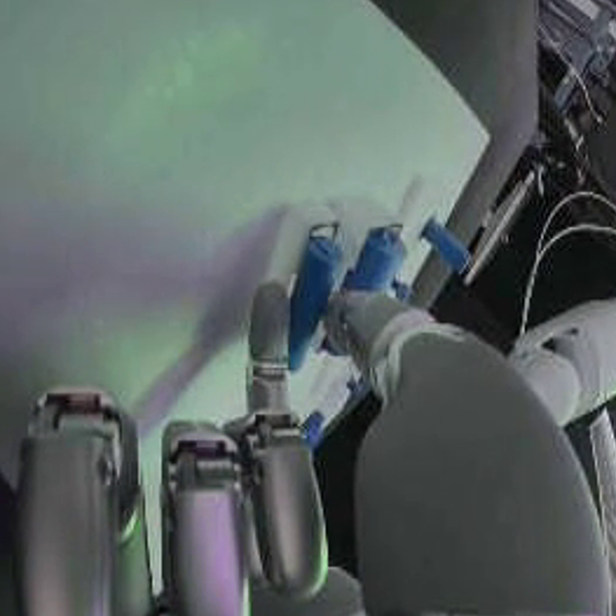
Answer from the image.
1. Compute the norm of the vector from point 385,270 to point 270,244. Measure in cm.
Approximately 5.5 cm.
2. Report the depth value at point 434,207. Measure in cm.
The camera is 25.5 cm from point 434,207.
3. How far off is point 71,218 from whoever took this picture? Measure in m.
Depth: 0.060 m.
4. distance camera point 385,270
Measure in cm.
Close to 14.7 cm.
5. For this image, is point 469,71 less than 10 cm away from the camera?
No.
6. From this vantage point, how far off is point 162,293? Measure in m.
0.095 m, roughly.
